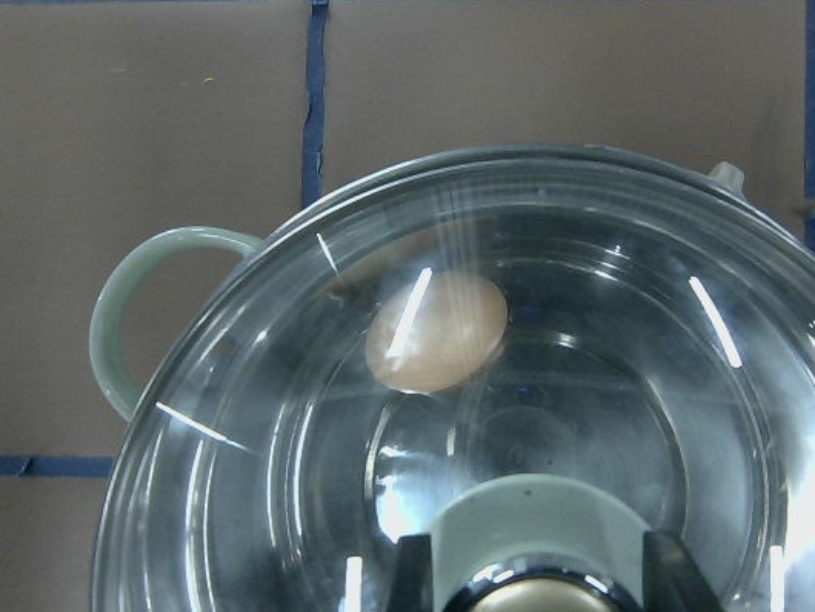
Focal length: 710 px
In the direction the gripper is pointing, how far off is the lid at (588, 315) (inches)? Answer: 5 in
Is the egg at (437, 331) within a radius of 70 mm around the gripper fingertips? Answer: no
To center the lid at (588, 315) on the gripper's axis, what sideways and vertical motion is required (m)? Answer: right 0.03 m; up 0.05 m
